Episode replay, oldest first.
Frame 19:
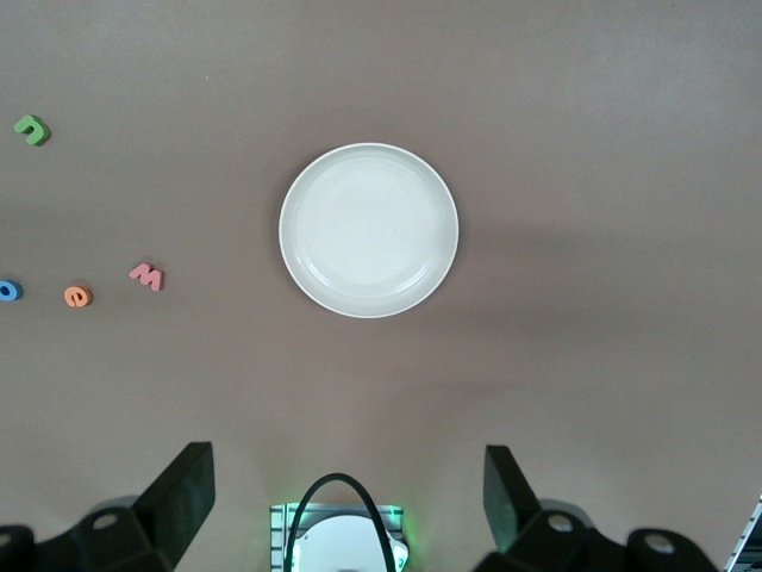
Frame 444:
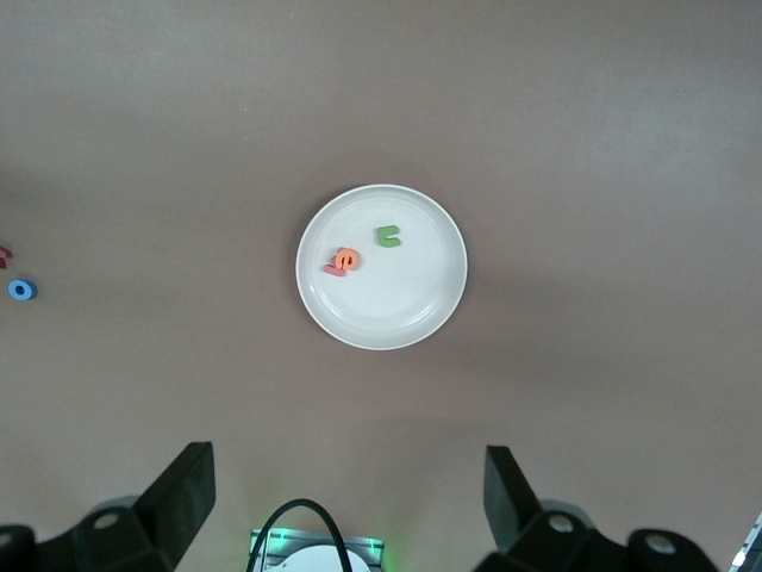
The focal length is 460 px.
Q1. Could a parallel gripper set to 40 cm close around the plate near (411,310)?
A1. yes

